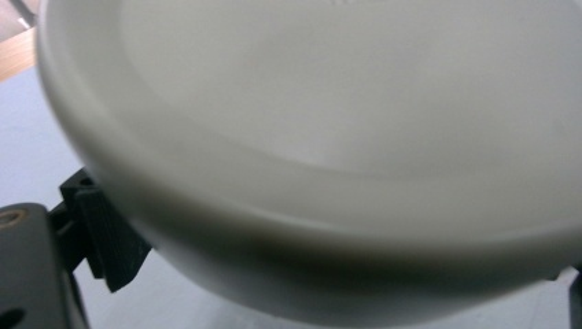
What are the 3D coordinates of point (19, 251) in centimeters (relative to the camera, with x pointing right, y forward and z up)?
(-5.2, 5.7, -1.7)

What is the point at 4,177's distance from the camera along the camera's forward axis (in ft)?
0.63

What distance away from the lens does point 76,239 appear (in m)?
0.07

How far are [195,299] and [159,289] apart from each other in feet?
0.07

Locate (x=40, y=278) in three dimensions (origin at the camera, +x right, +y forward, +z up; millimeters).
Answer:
(-43, 51, -20)

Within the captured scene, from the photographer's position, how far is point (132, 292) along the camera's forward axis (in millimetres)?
156

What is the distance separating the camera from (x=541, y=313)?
0.15 metres

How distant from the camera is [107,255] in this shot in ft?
0.23

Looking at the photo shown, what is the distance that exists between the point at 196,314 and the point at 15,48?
0.33m

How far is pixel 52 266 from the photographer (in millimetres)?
54

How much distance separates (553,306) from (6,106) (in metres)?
0.38

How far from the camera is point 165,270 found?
6.37 inches

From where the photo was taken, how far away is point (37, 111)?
22.4 cm
